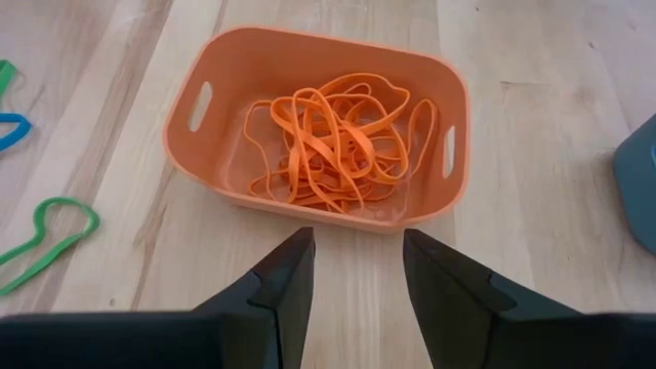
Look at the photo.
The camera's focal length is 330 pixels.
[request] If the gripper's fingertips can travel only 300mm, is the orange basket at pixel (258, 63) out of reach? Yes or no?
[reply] No
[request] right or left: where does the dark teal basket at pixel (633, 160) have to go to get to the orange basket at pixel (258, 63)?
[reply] Left
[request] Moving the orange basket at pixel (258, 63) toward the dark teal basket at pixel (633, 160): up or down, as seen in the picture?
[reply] Down
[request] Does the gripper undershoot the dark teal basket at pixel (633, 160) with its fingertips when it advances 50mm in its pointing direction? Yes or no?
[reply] Yes
